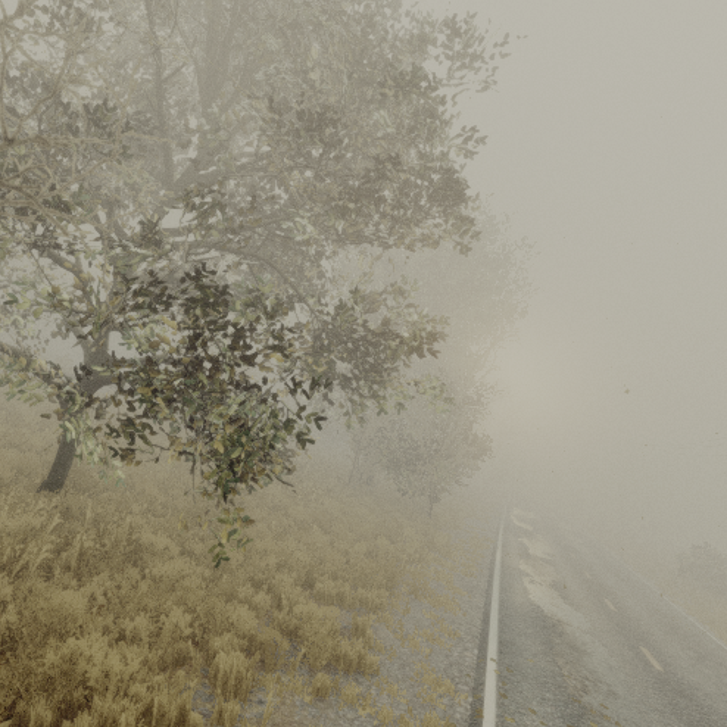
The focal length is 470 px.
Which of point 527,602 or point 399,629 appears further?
point 527,602

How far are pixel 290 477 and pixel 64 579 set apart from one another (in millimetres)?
15220

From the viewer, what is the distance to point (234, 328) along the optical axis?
21.7 feet

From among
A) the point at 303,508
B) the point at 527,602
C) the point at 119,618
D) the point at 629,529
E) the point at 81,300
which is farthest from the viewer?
the point at 629,529

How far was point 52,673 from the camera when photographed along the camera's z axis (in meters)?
4.88

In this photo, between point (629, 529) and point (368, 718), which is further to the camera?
point (629, 529)

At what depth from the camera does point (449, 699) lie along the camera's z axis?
25.6 feet

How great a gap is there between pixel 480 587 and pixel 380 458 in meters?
9.61

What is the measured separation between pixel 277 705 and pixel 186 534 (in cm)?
442

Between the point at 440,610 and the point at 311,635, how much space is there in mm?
5276

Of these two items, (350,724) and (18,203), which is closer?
(18,203)

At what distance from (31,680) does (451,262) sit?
24770 millimetres

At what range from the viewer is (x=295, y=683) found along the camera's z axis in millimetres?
6779

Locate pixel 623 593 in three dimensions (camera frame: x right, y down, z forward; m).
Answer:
(10.15, 8.95, 20.42)

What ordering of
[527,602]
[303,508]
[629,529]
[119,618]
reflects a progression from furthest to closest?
[629,529] → [303,508] → [527,602] → [119,618]

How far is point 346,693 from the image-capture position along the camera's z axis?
682 centimetres

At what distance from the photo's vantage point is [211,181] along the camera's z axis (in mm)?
10496

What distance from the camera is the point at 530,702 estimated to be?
27.1 ft

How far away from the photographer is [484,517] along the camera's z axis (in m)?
33.6

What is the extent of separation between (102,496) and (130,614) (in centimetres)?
532

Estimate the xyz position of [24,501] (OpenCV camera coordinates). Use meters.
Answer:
(-6.67, 2.65, 9.02)

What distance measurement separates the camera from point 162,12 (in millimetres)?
9857

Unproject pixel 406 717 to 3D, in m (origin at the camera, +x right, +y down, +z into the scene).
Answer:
(0.55, 4.78, 6.97)
